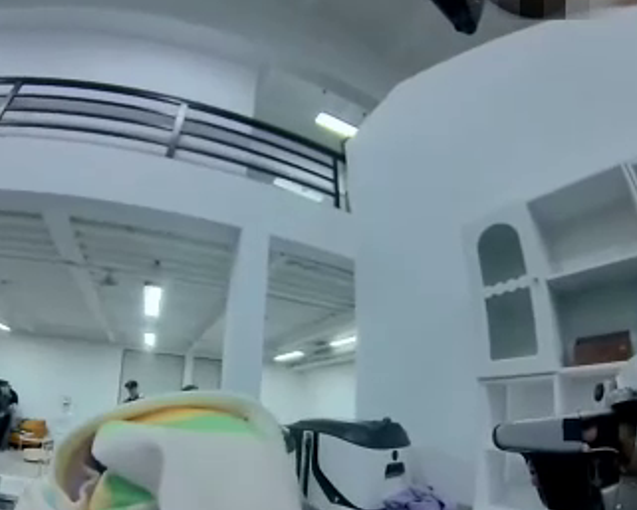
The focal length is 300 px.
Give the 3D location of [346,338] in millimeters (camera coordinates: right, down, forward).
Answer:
(558, 1555, 5622)

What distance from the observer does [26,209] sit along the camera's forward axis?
174.6 cm

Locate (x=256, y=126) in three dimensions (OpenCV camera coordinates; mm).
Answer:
(-573, -1315, 3054)

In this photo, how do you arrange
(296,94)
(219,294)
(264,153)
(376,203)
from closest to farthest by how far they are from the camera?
(376,203) < (264,153) < (219,294) < (296,94)

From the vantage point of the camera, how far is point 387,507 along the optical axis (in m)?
0.928

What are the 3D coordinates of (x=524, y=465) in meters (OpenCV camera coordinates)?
(0.932, 0.800, 0.975)

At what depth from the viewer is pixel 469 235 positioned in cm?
134.1

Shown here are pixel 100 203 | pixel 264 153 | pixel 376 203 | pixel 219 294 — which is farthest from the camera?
pixel 219 294

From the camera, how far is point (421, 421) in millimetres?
1555

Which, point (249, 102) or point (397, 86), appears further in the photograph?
point (249, 102)

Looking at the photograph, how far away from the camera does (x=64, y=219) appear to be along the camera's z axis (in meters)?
2.129

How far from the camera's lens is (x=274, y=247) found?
8.206ft

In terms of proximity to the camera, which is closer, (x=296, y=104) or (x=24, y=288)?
(x=24, y=288)

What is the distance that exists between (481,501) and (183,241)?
297.2cm

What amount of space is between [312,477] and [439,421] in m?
0.770

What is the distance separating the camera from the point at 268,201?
8.023 ft

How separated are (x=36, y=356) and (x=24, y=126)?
4.827 metres

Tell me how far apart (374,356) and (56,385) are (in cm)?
604.7

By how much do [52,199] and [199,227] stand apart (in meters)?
1.106

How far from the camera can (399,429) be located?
55.22 inches

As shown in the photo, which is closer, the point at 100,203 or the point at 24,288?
the point at 100,203

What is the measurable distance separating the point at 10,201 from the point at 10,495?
2080mm

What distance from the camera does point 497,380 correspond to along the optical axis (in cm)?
102.9
